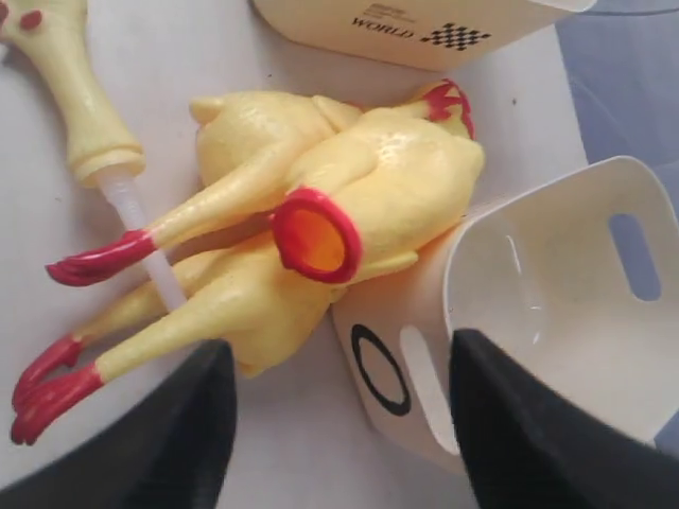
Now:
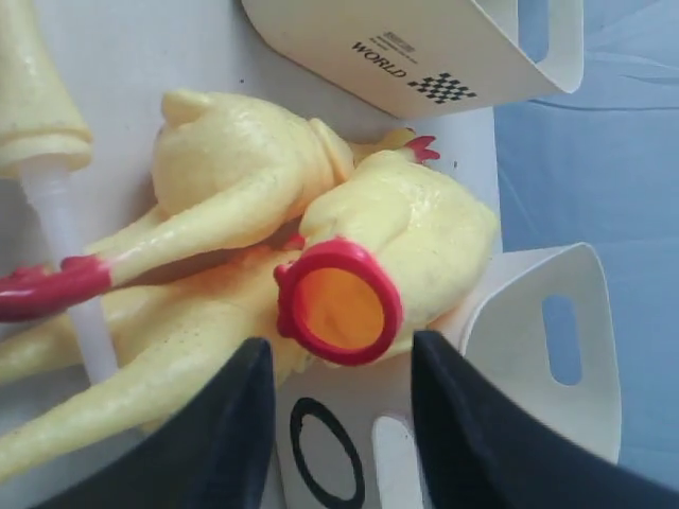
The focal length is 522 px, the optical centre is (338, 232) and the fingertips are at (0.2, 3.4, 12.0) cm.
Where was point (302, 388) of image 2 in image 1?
[352, 317]
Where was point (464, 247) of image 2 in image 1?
[431, 177]
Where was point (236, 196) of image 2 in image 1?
[241, 171]
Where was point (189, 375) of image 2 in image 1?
[226, 304]
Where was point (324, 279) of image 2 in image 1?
[302, 221]
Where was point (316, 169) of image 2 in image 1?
[317, 137]
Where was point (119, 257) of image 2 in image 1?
[158, 227]
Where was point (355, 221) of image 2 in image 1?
[317, 171]
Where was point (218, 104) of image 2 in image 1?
[226, 103]
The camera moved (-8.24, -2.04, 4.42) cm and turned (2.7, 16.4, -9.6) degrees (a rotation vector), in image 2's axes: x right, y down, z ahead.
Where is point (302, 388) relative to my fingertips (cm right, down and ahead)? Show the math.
Match in image 1: (352, 317)
Lens distortion: small
Without the rotation = (352, 317) rotated by (-2.7, -16.4, 9.6) degrees = (182, 335)
Parallax in x = 182 - 302 = -120 px
Pixels from centre = 182 - 338 = -156 px
Depth = (focal length * move right - pixels from centre * move ahead) / parallax = (522 * (-8.24) - (-156) * 4.42) / (-120) = (-4301.28 - (-689.52)) / (-120) = -3611.76 / (-120) = 30.1 cm
Right of the camera = (x - centre x) * depth / focal length = (302 - 338) * 30.1 / 522 = -2.1 cm
Down from the camera = (y - centre y) * depth / focal length = (388 - 232) * 30.1 / 522 = 9.0 cm
From the fingertips = (right, down, depth) - fingertips = (-2.1, 9.0, 30.1) - (0.2, 3.4, 12.0) = (-2.3, 5.6, 18.1) cm
Between the fingers? no
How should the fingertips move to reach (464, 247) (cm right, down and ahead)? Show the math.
Match in image 1: (431, 177)
Lens distortion: small
Without the rotation = (431, 177) rotated by (-2.7, -16.4, 9.6) degrees = (287, 206)
Parallax in x = 287 - 464 = -177 px
Pixels from centre = 287 - 338 = -51 px
Depth = (focal length * move right - pixels from centre * move ahead) / parallax = (522 * (-8.24) - (-51) * 4.42) / (-177) = (-4301.28 - (-225.42)) / (-177) = -4075.86 / (-177) = 23.0 cm
Right of the camera = (x - centre x) * depth / focal length = (464 - 338) * 23.0 / 522 = 5.6 cm
Down from the camera = (y - centre y) * depth / focal length = (247 - 232) * 23.0 / 522 = 0.7 cm
From the fingertips = (right, down, depth) - fingertips = (5.6, 0.7, 23.0) - (0.2, 3.4, 12.0) = (5.4, -2.7, 11.0) cm
Between the fingers? no
